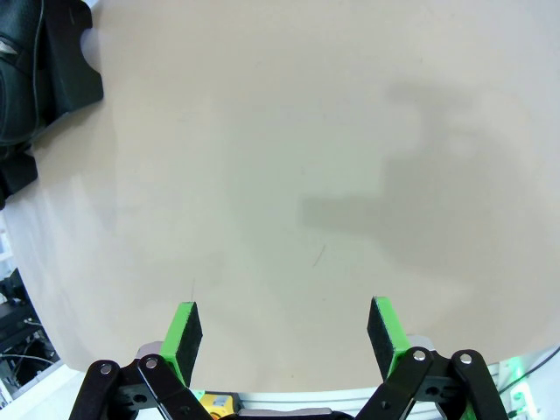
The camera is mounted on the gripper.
**Tell me how far into the scene the point at (283,387) sits, measured from the camera.**
Its depth is about 37.9 cm.

**The point at (44,363) is how far from the camera?**
211.4 cm or so.

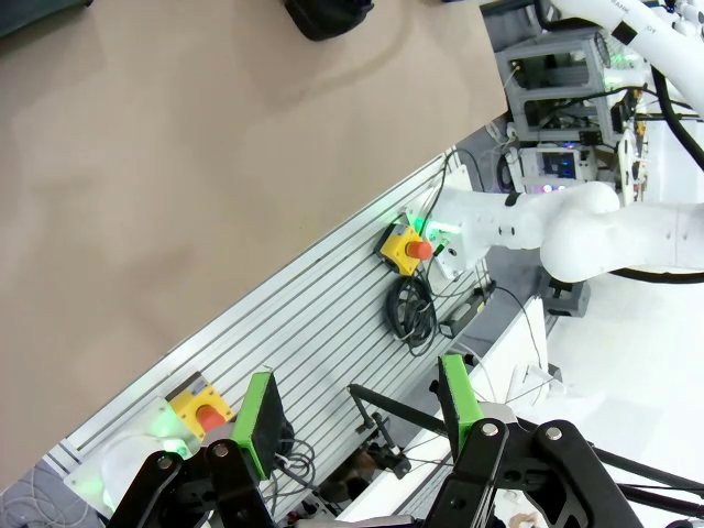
**Tell me how far into the scene the point at (613,336) sits, measured from the camera.**
Its depth is about 249.3 cm.

**The point at (638,110) is how far from the camera?**
214.7 cm or so.

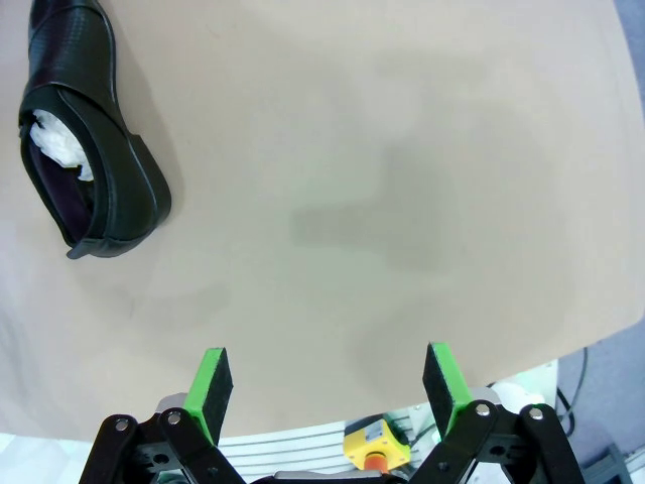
**Tell me how far into the scene the point at (517,177) sits, measured from the camera.**
Its depth is about 25.8 cm.

**The point at (238,139) is how far from the camera?**
26.4 cm or so.

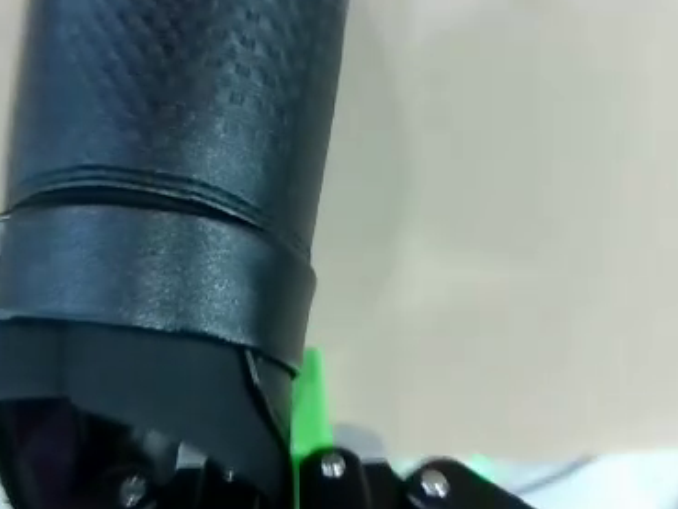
**Tell me how far into the scene the point at (276,223) sits, measured from the camera.**
Its depth is about 11.6 cm.

**The point at (24,282) is how far from the camera?**
10.2 cm or so.

